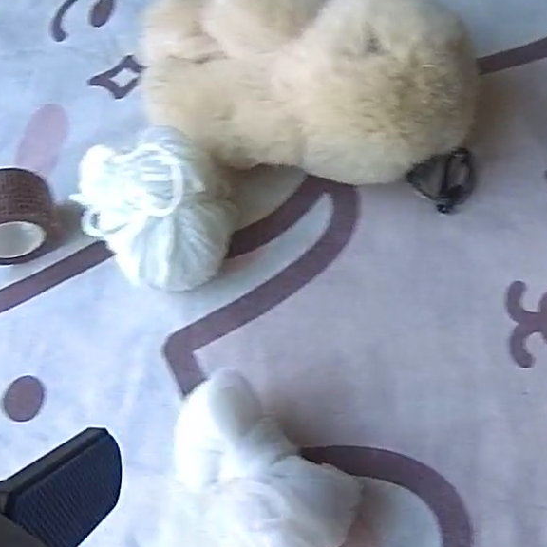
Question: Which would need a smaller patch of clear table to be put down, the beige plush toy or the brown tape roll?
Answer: The brown tape roll.

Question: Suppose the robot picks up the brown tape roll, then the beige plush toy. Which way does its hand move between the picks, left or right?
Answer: Right.

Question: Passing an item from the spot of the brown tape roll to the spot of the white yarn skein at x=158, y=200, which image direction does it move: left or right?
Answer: Right.

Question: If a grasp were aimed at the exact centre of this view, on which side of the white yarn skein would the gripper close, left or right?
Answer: Right.

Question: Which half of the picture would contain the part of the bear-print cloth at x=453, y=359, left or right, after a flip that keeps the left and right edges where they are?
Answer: Right.

